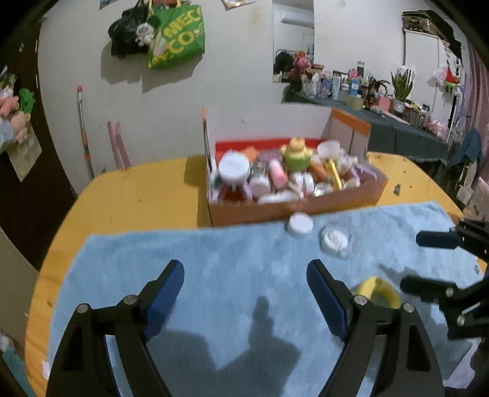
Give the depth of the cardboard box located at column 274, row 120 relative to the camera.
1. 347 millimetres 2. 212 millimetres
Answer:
1. 347 millimetres
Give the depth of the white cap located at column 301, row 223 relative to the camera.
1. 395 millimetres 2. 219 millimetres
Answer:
2. 219 millimetres
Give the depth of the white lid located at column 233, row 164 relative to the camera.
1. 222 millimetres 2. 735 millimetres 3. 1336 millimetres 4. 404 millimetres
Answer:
1. 222 millimetres
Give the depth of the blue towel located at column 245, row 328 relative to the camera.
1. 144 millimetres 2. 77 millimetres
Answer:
1. 144 millimetres
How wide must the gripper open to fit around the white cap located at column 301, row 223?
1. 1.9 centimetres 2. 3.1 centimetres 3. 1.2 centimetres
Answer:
2. 3.1 centimetres
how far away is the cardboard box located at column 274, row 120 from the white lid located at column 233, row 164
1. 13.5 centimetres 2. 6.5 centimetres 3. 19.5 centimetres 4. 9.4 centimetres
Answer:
3. 19.5 centimetres
